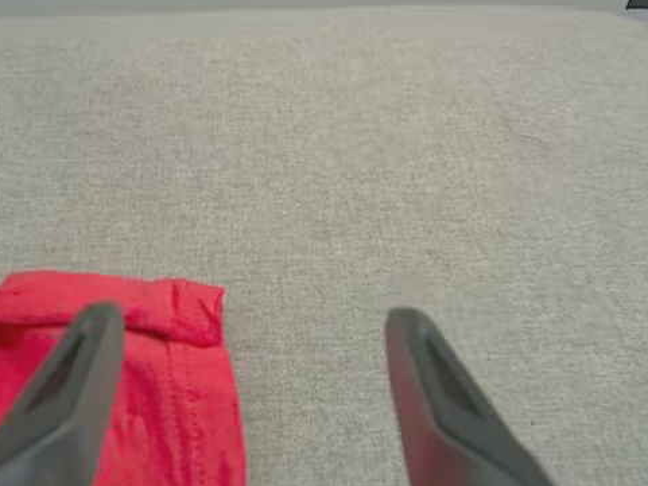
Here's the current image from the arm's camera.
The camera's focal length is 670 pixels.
Seen from the camera, the red hem at column 189, row 478 lies at a depth of 17 cm.
The distance from the camera to the spot at pixel column 488, row 275 is 25 cm.
By my estimate, the spot at pixel column 16, row 26 is 36 cm from the camera.
Comparing the spot at pixel column 364, row 156 with the spot at pixel column 185, row 280, the nearer to the camera is the spot at pixel column 185, row 280.
